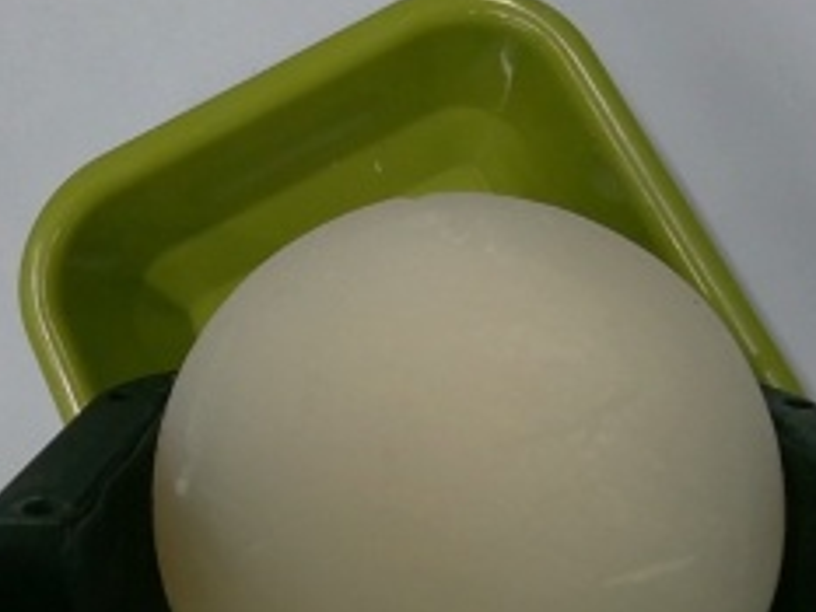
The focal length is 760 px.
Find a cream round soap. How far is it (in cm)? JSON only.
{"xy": [471, 484], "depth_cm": 6.5}
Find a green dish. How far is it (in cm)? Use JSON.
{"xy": [457, 96], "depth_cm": 12.4}
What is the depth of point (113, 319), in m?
0.121
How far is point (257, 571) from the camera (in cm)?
6.9
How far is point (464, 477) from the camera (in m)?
0.065
